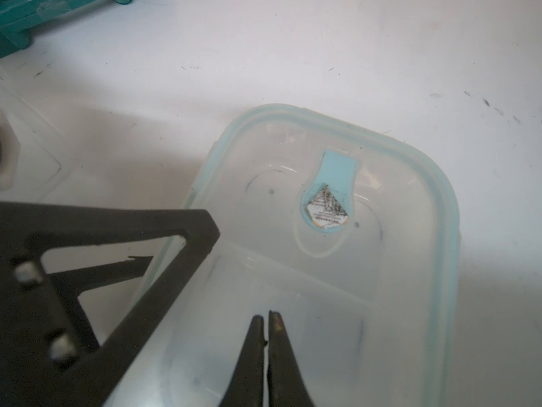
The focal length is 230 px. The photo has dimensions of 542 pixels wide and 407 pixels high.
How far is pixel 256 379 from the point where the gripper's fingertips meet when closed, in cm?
3.0

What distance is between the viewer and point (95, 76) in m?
0.241

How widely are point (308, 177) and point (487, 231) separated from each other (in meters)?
0.157

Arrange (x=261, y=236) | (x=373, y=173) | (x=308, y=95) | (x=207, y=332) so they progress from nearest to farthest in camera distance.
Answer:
(x=207, y=332), (x=261, y=236), (x=373, y=173), (x=308, y=95)

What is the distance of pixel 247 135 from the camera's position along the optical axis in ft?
0.732

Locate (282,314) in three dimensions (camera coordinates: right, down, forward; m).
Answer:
(0.008, 0.076, 0.168)

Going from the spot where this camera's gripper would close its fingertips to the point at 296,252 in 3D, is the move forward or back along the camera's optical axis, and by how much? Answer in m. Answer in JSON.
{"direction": "forward", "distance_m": 0.089}

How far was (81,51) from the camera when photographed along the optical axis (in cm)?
25.4

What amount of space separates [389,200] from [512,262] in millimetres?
104

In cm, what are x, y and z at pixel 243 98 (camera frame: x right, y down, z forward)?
(-3.0, -10.5, 24.0)

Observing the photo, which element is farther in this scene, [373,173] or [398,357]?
[373,173]

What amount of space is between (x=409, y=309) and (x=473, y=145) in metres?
0.171

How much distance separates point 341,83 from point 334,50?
0.168 ft

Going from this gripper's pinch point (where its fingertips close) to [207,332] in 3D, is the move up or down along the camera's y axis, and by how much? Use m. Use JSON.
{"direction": "down", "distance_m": 0.036}

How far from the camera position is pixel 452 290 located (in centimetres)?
18.2

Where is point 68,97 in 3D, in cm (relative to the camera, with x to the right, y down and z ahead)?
(-21.2, -10.3, 22.9)

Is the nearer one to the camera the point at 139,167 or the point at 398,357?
the point at 398,357

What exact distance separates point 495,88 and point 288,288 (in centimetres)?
31.4

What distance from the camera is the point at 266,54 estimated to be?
26.7 cm

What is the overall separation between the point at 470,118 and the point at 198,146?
0.929 feet

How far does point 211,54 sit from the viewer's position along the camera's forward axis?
0.263 meters

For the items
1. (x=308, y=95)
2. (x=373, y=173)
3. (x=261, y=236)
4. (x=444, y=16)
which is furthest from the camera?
(x=444, y=16)

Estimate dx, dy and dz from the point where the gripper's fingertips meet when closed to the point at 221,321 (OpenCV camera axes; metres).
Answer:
(-0.033, 0.030, 0.069)

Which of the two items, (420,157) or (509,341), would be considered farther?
(420,157)

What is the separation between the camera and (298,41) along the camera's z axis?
279mm

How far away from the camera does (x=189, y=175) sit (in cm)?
20.4

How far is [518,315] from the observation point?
0.178 m
